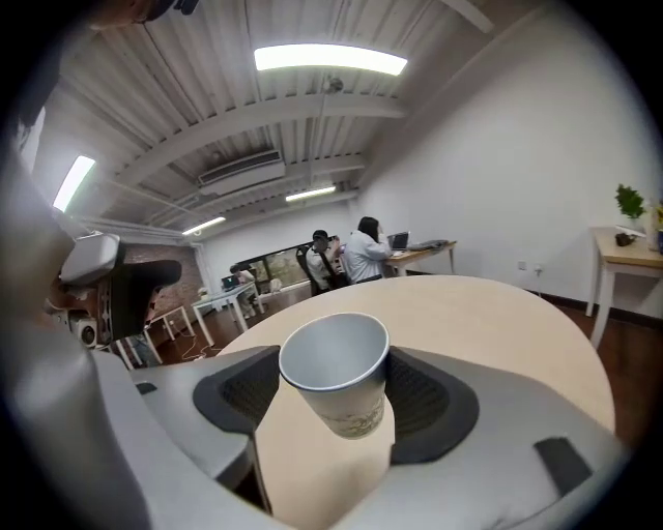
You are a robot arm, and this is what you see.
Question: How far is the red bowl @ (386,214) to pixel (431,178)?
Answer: I can't find the red bowl in this picture.

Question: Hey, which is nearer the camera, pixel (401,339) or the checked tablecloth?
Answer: I don't see the checked tablecloth anywhere in the frame.

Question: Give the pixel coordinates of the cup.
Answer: (337,374)

